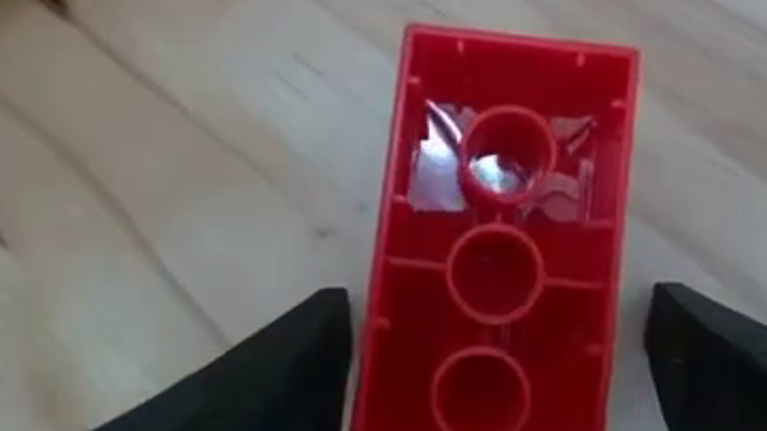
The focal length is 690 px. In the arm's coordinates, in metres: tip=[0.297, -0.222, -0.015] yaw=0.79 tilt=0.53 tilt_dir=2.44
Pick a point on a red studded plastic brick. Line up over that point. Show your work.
Red studded plastic brick: pixel (493, 294)
Going straight down, the gripper lands at: (505, 318)
Error right in the image ≈ -0.001 m
Error up in the image ≈ 0.003 m
Image right, in the arm's axes = (cos(yaw), sin(yaw)) = (cos(0.79), sin(0.79)) = (0.704, 0.710)
Image up, in the arm's axes = (-sin(yaw), cos(yaw)) = (-0.710, 0.704)
Move = error right × image right + error up × image up = -0.001 × (0.704, 0.710) + 0.003 × (-0.710, 0.704) = (-0.003, 0.001) m
Target = tip + move = (0.297, -0.222) + (-0.003, 0.001) = (0.294, -0.221) m
Length of the move = √((-0.003)² + 0.001²) = 0.003 m
Already lined up (within 0.02 m)? 0.003 < 0.02, so yes
